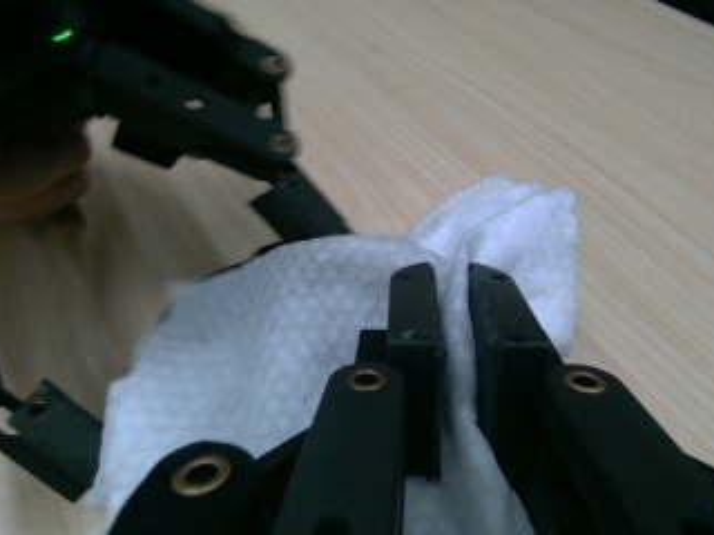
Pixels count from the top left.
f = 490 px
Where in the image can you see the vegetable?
not in the image
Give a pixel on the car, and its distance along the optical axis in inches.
car not visible
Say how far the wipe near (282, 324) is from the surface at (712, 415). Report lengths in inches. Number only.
5.5
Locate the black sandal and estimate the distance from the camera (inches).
not in the image
